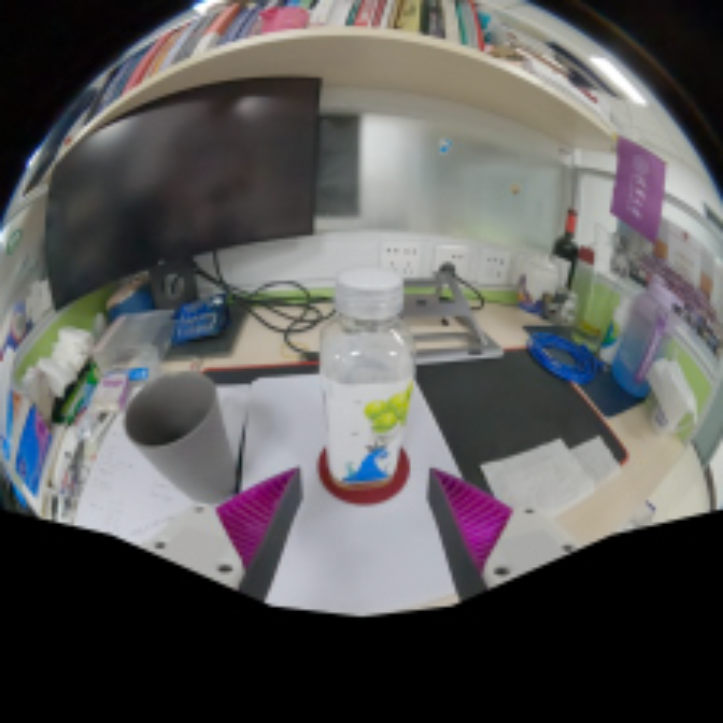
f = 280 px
### Quick one: the point at (563, 372) or the point at (204, 540), which is farther out from the camera? Return JSON.
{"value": "point at (563, 372)"}

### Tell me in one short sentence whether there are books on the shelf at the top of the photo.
Yes, a row of books stands on the shelf.

### I need to know: is the point seen at (356, 566) nearer the camera than the point at (430, 405) is? Return JSON.
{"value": true}

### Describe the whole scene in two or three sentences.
A wide fisheye view shows a busy desk with a clear bottle on a red coaster, a grey cup, papers and a dark mat. Behind them are a large dark monitor, tangled black cables, wall sockets and a metal stand, with a shelf of books above. Two gripper jaws with purple ridged inner surfaces reach in from the bottom.

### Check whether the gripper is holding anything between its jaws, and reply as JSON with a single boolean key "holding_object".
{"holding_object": false}

### Is it more than 5.8 inches from the camera to the red coaster seen at (363, 488)? Return JSON.
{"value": true}

